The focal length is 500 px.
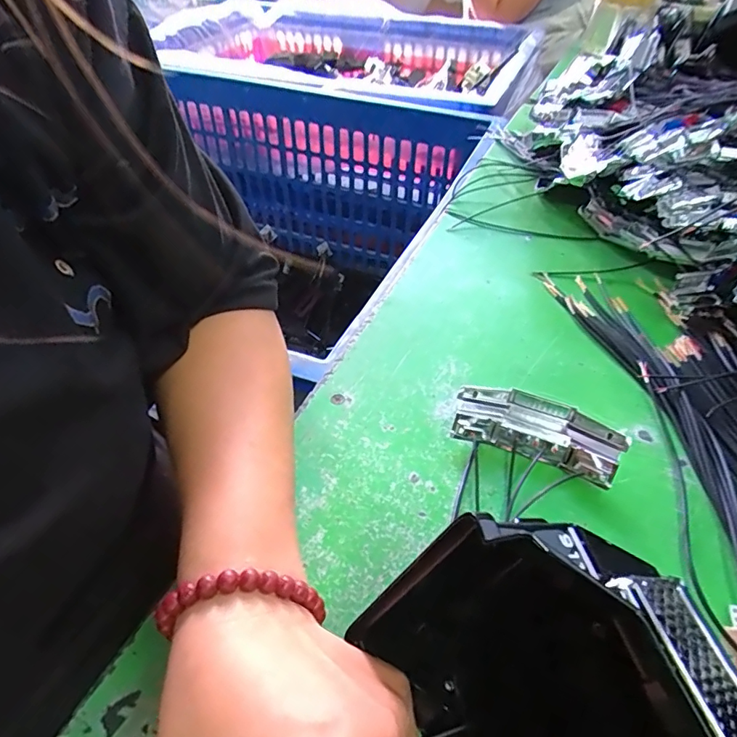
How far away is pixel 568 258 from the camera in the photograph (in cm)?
46.0

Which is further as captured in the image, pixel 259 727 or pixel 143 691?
pixel 143 691

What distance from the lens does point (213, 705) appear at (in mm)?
152

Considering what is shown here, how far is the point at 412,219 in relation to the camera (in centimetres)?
100.8

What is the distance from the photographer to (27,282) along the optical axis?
0.522ft

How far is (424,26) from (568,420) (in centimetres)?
154.2

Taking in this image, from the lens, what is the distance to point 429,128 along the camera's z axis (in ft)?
2.827

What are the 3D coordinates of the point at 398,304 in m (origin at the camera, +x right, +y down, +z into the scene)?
(0.026, -0.053, 0.418)

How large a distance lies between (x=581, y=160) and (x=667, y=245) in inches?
4.53

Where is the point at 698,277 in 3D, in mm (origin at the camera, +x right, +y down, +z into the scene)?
(251, -69, 379)

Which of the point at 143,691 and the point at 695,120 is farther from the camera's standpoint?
the point at 695,120

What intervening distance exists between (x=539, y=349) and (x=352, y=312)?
0.736m

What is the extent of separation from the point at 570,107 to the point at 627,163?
0.416 ft

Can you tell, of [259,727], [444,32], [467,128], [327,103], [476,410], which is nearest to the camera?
[259,727]

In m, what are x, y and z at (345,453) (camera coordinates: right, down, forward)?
(-0.014, 0.053, 0.310)

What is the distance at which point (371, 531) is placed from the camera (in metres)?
0.274

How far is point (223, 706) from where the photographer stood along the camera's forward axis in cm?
15.1

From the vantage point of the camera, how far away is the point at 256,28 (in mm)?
1493

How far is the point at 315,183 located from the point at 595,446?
89.8 cm

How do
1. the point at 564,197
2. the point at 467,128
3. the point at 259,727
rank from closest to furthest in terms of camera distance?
the point at 259,727
the point at 564,197
the point at 467,128

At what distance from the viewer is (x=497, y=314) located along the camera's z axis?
409mm

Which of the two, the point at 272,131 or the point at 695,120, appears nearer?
the point at 695,120

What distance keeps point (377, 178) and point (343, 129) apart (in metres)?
0.111
